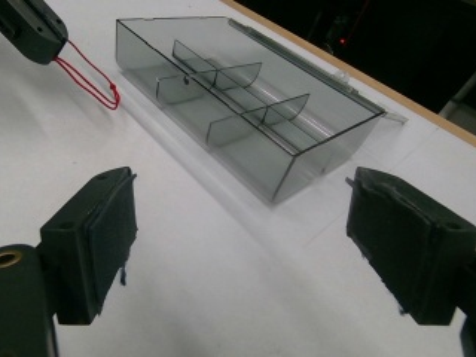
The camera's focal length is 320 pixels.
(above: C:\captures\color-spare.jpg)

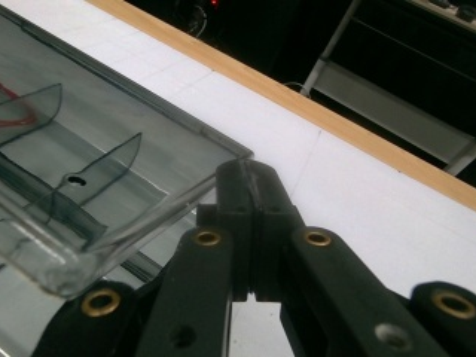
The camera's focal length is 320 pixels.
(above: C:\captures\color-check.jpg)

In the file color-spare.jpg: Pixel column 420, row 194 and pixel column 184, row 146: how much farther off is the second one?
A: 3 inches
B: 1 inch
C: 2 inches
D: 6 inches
D
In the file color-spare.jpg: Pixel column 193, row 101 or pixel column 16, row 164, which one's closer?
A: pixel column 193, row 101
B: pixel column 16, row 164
B
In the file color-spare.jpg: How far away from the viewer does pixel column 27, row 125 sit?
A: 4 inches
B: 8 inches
B
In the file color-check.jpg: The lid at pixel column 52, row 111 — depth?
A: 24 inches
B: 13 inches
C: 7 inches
C
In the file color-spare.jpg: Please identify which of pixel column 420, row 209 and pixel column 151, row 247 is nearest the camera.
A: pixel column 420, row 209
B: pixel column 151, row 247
A
